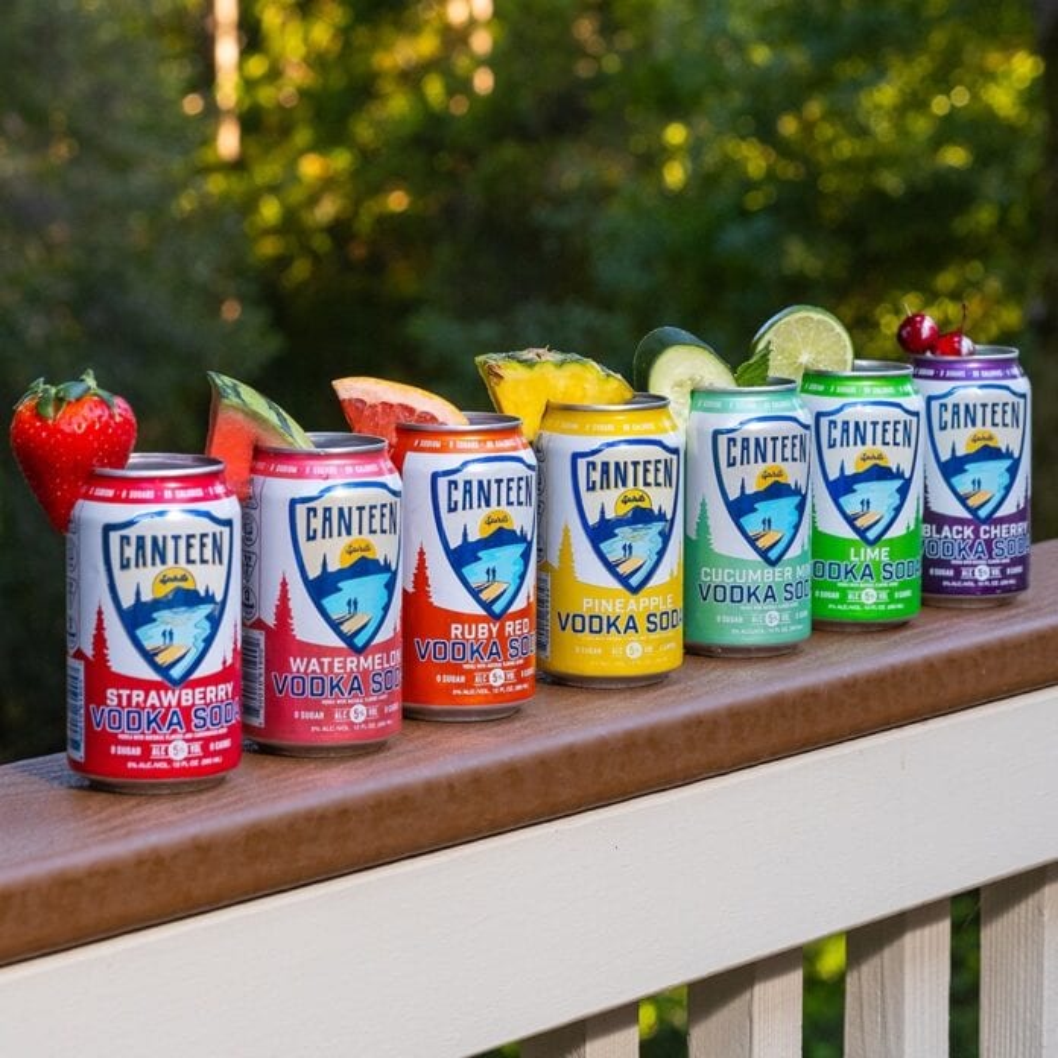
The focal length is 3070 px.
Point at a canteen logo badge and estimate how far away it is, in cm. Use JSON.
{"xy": [169, 587], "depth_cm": 113.1}
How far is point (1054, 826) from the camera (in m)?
1.400
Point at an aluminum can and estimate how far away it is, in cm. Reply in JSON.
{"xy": [152, 627], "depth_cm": 113.3}
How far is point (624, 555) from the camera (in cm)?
129.5
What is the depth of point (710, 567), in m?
1.359
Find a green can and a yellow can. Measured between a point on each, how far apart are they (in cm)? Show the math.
Green can: pixel (748, 522), depth: about 134.9 cm
Yellow can: pixel (611, 543), depth: about 129.4 cm
Difference in the image plane: about 6.2 cm
Depth difference = 134.9 - 129.4 = 5.5 cm
Total distance = sqrt(difference in the image plane^2 + depth difference^2) = sqrt(6.2^2 + 5.5^2) = 8.3 cm
